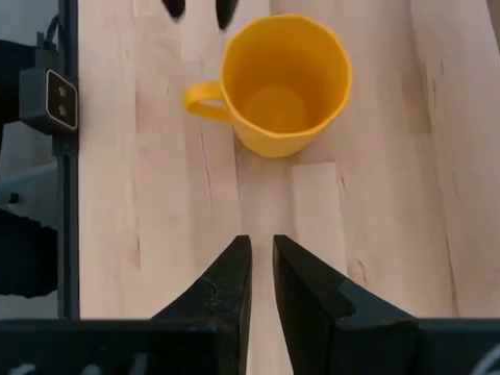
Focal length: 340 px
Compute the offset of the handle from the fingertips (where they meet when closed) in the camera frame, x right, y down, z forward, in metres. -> -0.031, -0.089, 0.134
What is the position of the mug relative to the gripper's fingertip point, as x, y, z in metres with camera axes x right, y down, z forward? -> 0.034, -0.114, 0.207
